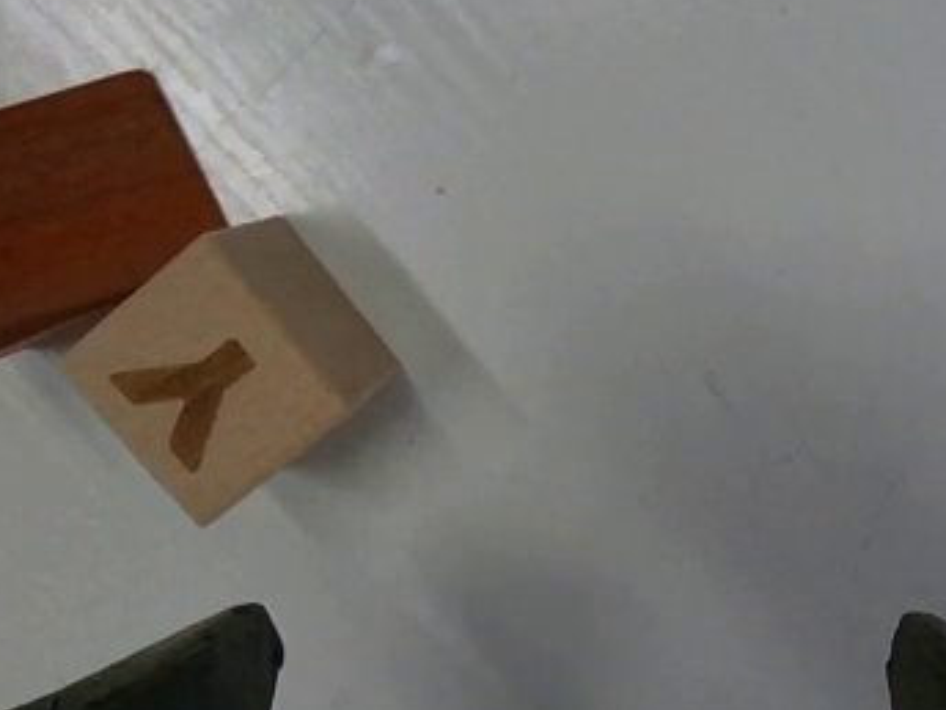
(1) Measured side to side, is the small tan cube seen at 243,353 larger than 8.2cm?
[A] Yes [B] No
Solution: [B] No
